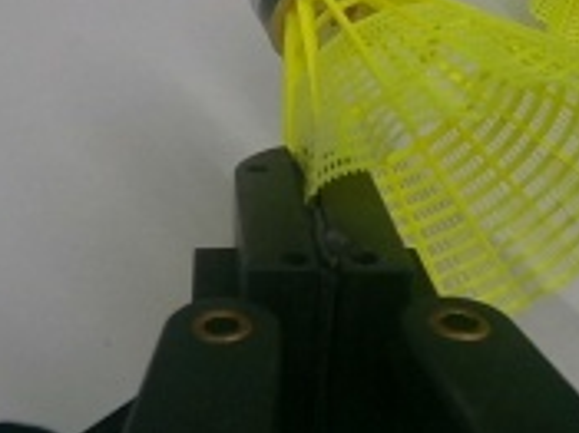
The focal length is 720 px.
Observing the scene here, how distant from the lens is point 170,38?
0.187m

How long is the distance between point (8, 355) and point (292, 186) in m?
0.074

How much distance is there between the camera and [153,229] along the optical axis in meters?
0.156

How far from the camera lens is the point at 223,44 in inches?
7.50

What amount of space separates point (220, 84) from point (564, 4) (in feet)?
0.384

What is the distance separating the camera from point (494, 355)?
0.069 m

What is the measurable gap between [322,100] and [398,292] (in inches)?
1.22

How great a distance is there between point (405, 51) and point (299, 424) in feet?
0.167

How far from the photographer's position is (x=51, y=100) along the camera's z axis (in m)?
0.167

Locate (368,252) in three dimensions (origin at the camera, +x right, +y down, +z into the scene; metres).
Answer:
(0.008, 0.004, 0.080)

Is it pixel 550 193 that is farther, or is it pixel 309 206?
pixel 550 193

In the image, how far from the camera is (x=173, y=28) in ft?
0.622

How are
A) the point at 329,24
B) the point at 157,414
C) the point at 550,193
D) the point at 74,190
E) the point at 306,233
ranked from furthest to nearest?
the point at 74,190, the point at 550,193, the point at 329,24, the point at 306,233, the point at 157,414

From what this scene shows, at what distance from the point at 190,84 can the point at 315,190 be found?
9.5 cm

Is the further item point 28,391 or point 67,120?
point 67,120

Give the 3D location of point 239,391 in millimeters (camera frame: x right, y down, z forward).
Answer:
(-4, 15, 63)

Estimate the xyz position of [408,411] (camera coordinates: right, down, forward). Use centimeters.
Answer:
(1.1, 1.9, 7.2)

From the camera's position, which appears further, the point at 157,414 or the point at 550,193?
the point at 550,193

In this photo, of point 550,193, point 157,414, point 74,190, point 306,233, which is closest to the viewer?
point 157,414

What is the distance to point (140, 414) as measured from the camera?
59 millimetres

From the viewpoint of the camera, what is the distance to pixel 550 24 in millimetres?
223

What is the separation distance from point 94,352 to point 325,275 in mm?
77

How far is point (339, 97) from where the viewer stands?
9.8cm
